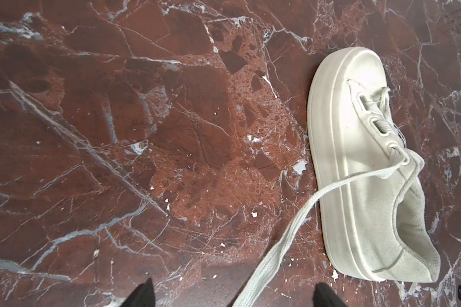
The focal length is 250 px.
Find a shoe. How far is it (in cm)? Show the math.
Position in the image: (378, 244)
Edge pixels: (348, 48), (386, 279)
Size in the image = √((386 − 348)² + (279 − 48)²) = 234 px
Physical size ≈ 23.4 cm
Depth = focal length × physical size / size in the image = 250 × 23.4 / 234 = 25.0 cm
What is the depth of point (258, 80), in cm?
26.7
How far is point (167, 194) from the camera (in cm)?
20.8
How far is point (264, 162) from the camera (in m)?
0.26
